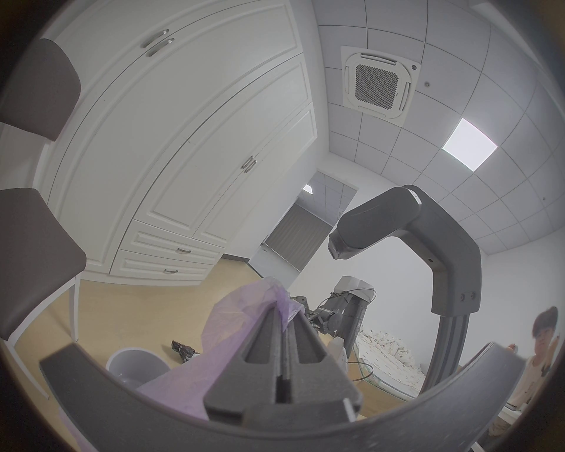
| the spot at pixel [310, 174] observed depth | 2.93 m |
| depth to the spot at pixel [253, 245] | 2.80 m |
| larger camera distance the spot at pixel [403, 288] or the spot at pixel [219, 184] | the spot at pixel [403, 288] |
